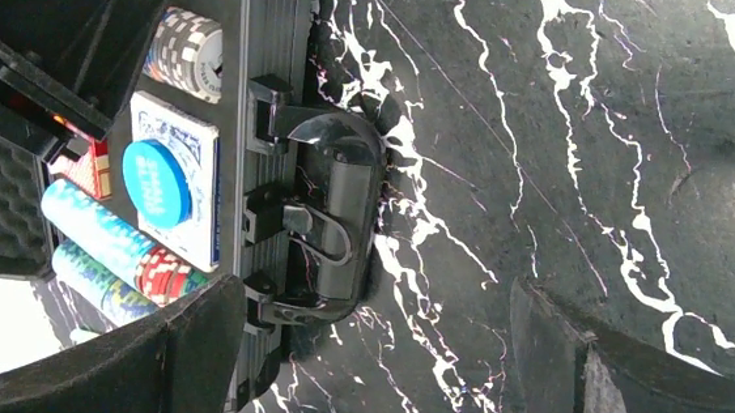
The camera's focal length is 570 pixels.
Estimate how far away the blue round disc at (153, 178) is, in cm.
30.3
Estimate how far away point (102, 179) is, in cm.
36.9
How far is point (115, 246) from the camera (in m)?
0.373
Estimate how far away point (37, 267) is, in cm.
47.7
